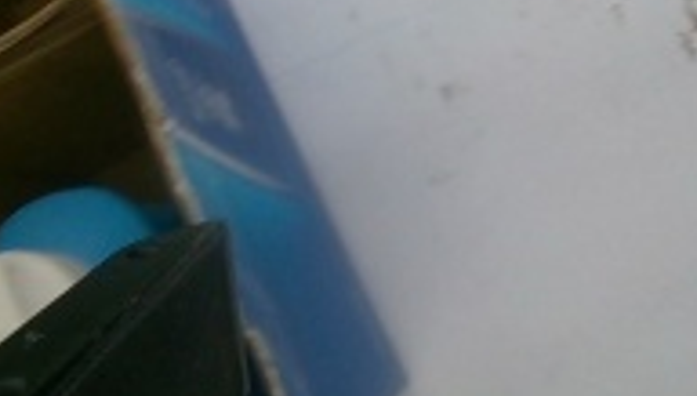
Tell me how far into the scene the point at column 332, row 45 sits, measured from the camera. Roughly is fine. Somewhere near 39 centimetres.
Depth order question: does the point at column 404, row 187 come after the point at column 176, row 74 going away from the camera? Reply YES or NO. YES
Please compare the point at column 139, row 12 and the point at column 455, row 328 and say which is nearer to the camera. The point at column 139, row 12 is nearer the lens.
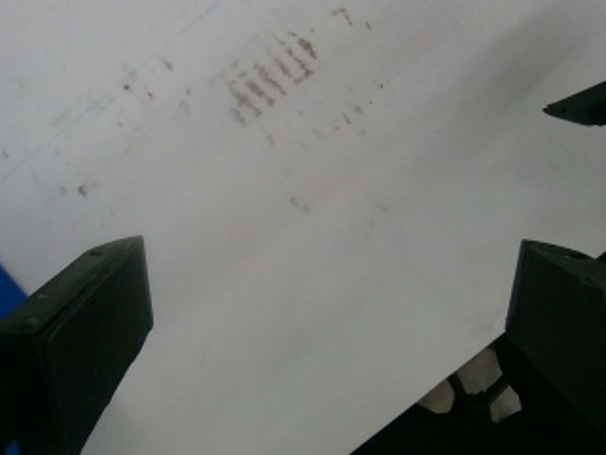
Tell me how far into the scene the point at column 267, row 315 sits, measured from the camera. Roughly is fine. Somewhere near 28 centimetres.
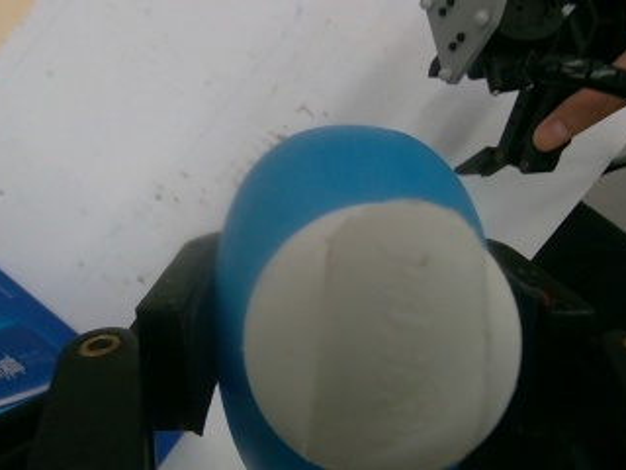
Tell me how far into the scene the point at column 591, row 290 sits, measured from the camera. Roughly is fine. Somewhere near 46 centimetres.
